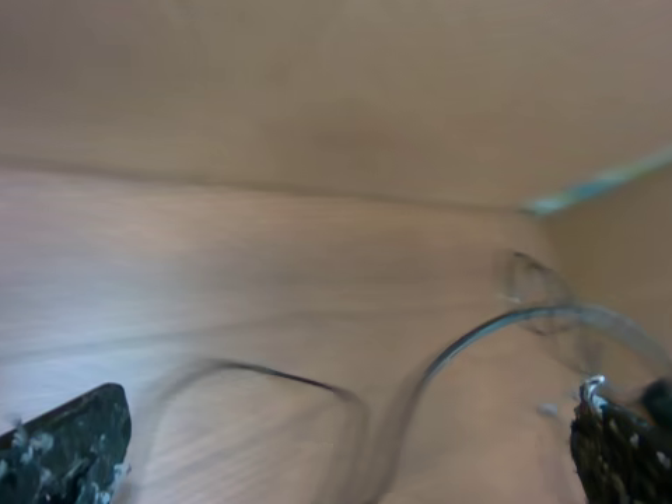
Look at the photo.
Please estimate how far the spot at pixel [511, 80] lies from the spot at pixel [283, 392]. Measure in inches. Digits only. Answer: 15.8
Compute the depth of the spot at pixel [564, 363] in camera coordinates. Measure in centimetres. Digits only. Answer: 82.2
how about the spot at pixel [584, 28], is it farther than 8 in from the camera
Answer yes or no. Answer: Yes
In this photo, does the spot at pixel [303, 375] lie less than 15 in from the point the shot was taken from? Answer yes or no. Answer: No
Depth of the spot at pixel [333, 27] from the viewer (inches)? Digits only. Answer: 13.3
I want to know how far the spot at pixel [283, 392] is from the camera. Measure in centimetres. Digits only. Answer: 48.9
